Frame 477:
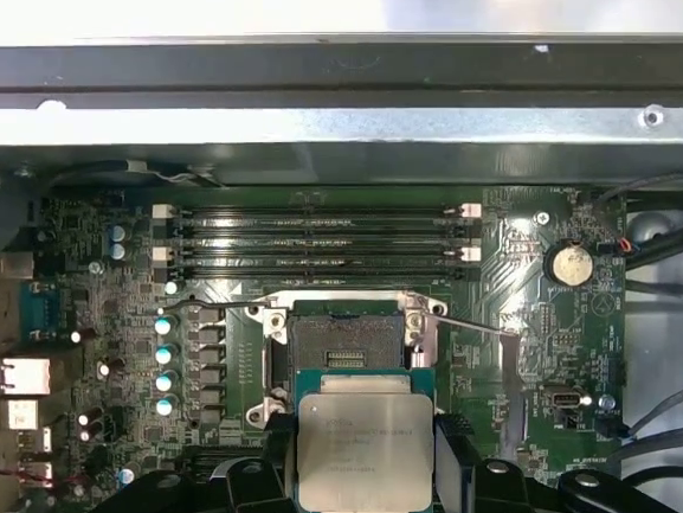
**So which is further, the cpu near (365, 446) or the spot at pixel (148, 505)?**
The cpu near (365, 446)

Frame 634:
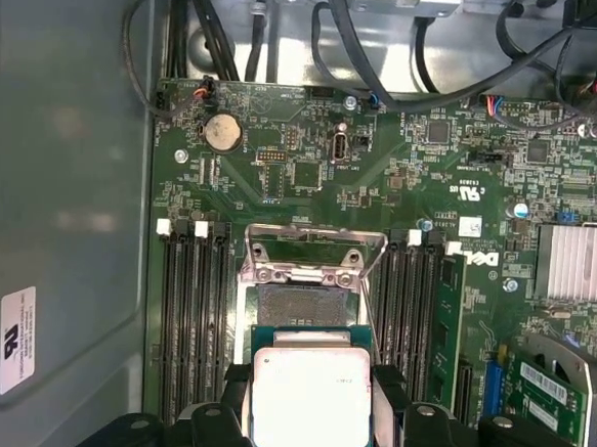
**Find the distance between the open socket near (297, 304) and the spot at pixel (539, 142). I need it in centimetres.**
17 centimeters

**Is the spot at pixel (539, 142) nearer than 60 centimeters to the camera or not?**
Yep

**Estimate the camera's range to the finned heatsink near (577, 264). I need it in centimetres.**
23 centimeters

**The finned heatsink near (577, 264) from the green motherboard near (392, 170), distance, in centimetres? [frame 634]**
12 centimeters

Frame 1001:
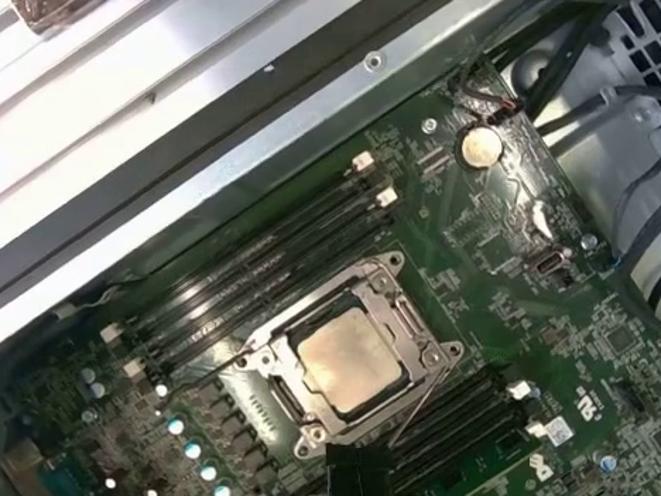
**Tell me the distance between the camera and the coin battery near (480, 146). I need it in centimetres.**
28 centimeters

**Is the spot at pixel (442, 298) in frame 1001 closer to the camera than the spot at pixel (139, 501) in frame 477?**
Nope

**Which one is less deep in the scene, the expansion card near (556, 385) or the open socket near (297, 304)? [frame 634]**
The expansion card

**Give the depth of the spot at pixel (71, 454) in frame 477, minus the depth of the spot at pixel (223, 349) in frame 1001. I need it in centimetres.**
-5 centimeters

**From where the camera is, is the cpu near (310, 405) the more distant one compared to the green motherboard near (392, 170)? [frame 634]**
Nope

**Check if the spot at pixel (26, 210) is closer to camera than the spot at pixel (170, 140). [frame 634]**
Yep

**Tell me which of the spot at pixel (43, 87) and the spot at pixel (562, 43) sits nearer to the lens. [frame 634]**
The spot at pixel (43, 87)

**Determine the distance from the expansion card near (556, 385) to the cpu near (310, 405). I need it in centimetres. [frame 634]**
12 centimeters

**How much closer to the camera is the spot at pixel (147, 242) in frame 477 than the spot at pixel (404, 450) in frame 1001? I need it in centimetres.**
5 centimeters

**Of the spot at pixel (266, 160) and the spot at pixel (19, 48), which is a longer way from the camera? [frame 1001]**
The spot at pixel (19, 48)

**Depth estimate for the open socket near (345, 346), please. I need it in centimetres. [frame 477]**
24 centimeters

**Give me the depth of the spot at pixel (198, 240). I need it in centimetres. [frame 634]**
23 centimeters

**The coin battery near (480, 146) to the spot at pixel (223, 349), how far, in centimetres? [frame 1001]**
17 centimeters

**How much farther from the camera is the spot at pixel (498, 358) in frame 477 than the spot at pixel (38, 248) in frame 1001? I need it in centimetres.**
11 centimeters

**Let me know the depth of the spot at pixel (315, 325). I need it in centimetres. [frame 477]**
24 centimeters

